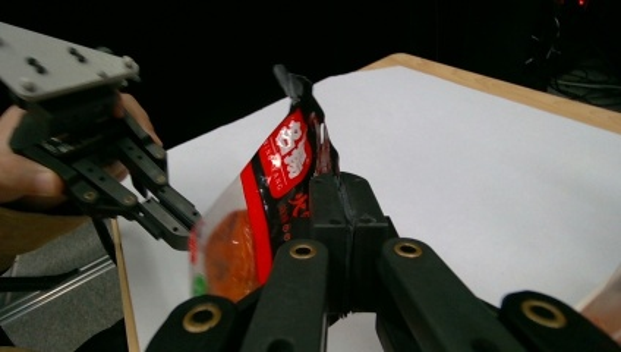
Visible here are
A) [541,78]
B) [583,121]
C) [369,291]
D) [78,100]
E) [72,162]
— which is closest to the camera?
[369,291]

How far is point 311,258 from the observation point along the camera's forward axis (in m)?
0.066

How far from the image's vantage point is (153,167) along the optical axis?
0.720ft

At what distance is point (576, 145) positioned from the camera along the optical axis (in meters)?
0.342

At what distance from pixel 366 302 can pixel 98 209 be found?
0.624 feet

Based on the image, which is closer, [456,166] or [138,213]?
[138,213]

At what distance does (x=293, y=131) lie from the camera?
125 millimetres

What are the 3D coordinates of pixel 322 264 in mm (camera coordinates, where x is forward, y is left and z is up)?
(64, -3, -18)

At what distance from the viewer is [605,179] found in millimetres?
301

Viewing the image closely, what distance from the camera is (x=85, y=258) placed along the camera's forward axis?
126.2 centimetres

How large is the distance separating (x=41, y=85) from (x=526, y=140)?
436 millimetres

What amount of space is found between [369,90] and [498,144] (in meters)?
0.222

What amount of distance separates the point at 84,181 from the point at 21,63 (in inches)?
2.84

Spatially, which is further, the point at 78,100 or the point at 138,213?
the point at 138,213

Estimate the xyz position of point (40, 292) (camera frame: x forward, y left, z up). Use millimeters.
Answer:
(1172, 1000, -432)

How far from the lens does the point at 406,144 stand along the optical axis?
15.60 inches

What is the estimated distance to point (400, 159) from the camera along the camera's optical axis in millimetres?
377
